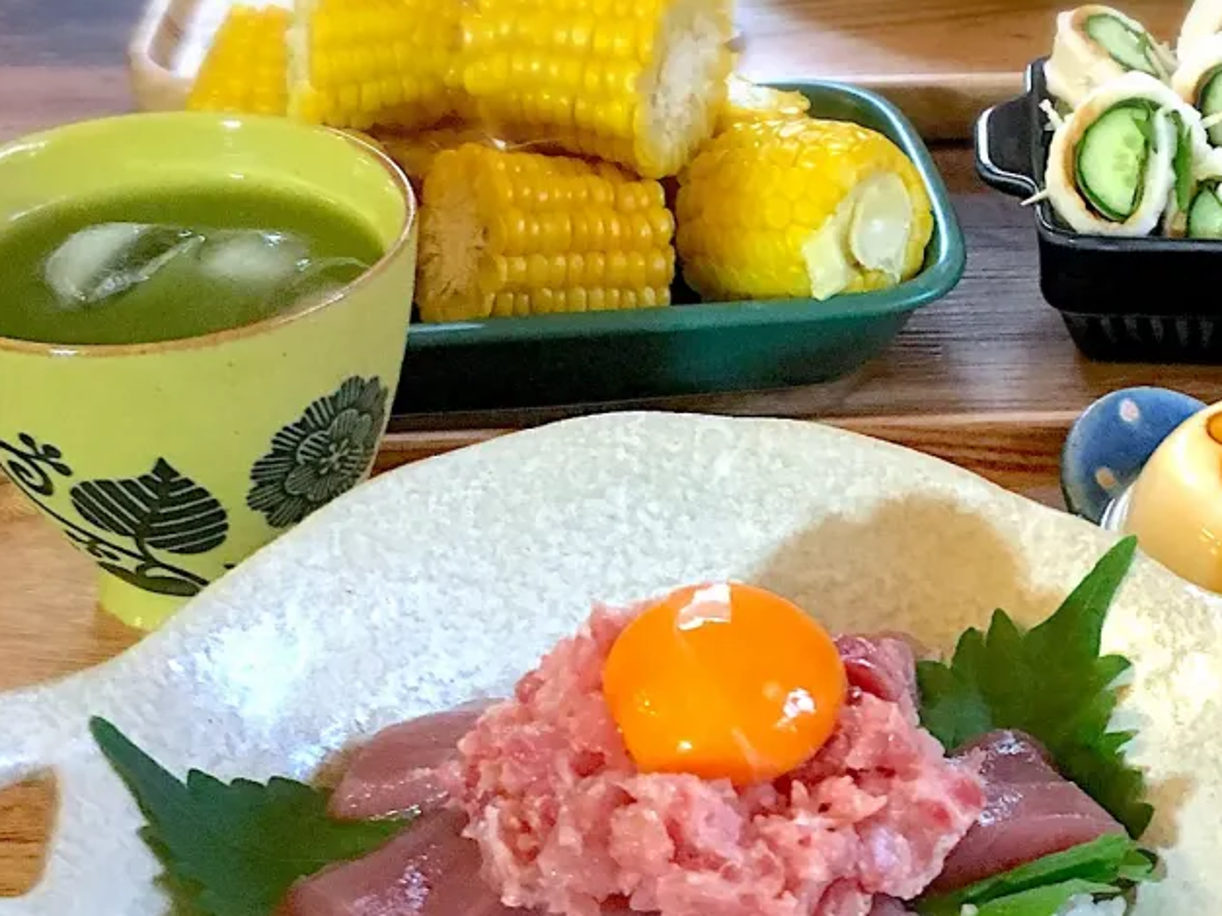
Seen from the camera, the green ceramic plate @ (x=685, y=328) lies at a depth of 52 cm.
